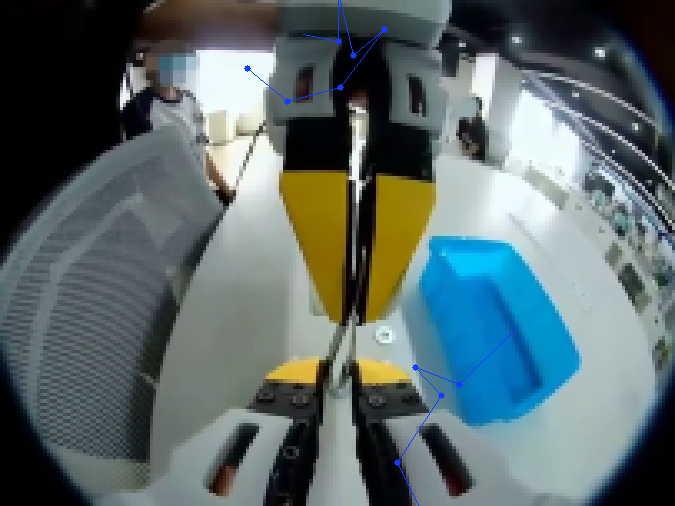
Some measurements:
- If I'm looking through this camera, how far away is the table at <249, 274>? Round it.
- Maybe 8in.
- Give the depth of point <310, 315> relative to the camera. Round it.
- 7in, roughly.
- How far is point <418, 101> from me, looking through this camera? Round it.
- Close to 3in.
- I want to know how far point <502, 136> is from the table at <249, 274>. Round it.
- Roughly 112in in a straight line.
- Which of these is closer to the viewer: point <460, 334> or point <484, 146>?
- Going with point <460, 334>.
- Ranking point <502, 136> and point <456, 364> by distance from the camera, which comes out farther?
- Point <502, 136>, it's more distant.
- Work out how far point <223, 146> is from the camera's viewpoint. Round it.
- 121in or so.
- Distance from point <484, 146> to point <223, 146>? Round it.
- Approximately 147in.
